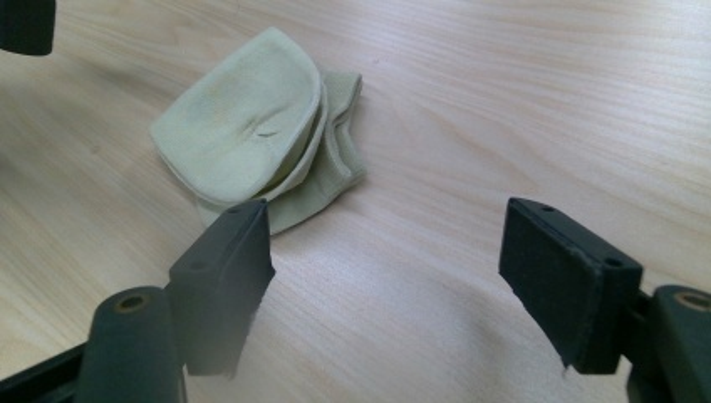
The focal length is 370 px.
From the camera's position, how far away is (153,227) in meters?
0.16

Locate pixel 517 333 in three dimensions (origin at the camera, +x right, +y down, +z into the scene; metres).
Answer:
(0.055, 0.044, 0.122)

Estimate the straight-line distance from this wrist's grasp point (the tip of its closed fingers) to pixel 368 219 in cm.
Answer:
3.9

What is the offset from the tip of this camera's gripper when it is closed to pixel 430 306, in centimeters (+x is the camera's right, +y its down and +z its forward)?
(1.8, 2.9, 1.7)

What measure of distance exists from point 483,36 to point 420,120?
0.07m

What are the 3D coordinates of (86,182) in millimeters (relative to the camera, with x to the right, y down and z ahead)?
(-136, -10, 183)

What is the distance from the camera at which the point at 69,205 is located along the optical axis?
0.18 meters

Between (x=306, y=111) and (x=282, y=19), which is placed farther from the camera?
(x=282, y=19)

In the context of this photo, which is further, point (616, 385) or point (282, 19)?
point (282, 19)

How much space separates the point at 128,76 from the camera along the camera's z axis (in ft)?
0.75

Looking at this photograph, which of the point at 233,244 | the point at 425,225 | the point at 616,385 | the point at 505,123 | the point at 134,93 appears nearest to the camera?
the point at 233,244

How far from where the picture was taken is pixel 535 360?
0.382 feet

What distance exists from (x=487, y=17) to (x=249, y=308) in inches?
8.44

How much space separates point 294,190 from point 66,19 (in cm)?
27.6

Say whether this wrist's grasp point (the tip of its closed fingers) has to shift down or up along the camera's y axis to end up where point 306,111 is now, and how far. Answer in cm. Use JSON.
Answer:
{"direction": "up", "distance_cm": 4.3}

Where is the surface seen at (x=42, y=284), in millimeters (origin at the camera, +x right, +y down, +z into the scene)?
(-133, 35, 154)

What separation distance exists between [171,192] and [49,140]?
0.319ft

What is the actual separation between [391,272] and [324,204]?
4.1 cm

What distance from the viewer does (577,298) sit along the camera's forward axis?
0.230 feet

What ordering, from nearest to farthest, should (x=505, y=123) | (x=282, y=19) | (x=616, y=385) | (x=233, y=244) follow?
(x=233, y=244), (x=616, y=385), (x=505, y=123), (x=282, y=19)

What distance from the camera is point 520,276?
90 millimetres

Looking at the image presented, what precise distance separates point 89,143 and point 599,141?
257 millimetres

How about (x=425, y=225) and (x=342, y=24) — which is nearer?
(x=425, y=225)

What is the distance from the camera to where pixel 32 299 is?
5.94 inches

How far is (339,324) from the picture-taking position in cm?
13.0

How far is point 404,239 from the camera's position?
0.474ft

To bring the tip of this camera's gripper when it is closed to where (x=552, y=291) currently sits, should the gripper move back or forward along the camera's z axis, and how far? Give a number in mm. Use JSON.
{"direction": "back", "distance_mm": 35}
